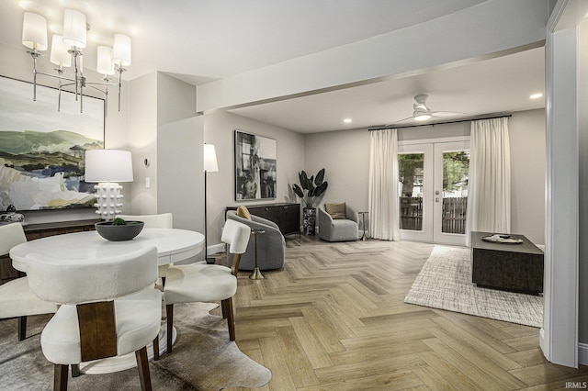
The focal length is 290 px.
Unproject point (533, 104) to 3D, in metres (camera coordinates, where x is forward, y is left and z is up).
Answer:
(4.75, -3.93, 1.50)

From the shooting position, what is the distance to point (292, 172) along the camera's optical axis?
7.01m

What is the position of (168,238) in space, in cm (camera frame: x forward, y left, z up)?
(207, 90, -31)

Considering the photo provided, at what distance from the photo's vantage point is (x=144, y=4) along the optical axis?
7.15 feet

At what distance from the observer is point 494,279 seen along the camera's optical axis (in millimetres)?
3197

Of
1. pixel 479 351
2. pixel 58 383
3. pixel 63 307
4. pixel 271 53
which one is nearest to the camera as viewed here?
pixel 58 383

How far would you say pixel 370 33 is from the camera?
2.61m

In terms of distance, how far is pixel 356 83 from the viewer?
2.80 meters

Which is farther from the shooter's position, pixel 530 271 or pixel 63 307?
pixel 530 271

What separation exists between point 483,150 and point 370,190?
2.22 m

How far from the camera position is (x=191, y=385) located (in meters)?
1.64

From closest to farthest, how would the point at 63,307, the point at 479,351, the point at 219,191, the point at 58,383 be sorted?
the point at 58,383
the point at 63,307
the point at 479,351
the point at 219,191

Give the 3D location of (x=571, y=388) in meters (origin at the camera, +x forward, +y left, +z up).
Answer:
(1.65, -1.58, -1.10)

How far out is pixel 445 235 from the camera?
5867 millimetres

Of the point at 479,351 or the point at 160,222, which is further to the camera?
the point at 160,222

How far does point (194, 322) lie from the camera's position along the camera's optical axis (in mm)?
2426

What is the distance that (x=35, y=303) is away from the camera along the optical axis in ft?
5.79

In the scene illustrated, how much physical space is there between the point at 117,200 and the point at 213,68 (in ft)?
6.06

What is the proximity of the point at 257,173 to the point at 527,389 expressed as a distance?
4.92m

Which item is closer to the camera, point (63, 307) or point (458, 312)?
point (63, 307)

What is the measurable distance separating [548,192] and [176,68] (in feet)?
12.0

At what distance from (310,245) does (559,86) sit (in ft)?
14.5

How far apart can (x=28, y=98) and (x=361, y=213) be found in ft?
18.8
